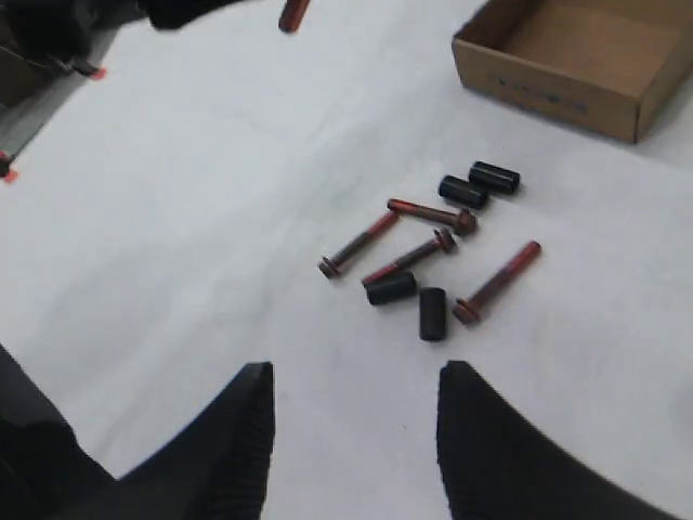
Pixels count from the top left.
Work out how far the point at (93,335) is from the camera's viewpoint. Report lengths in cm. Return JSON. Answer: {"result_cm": 48.0}
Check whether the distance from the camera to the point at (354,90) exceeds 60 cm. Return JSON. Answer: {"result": false}
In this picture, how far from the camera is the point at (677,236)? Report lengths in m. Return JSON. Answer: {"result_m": 0.328}
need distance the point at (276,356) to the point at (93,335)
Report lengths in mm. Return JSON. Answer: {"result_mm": 193}
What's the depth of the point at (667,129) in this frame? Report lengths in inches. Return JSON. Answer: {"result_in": 14.2}
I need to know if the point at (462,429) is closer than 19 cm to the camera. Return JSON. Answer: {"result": true}
